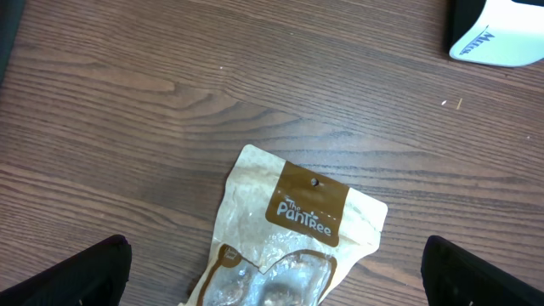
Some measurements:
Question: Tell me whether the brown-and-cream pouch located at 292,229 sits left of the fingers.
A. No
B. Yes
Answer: A.

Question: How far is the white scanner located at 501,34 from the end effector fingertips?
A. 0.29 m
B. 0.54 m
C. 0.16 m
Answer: A.

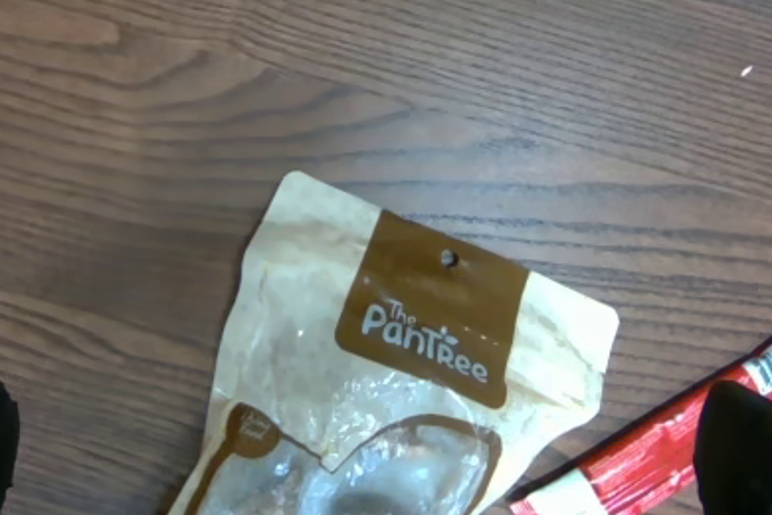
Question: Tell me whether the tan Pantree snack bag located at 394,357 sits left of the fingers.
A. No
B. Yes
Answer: A.

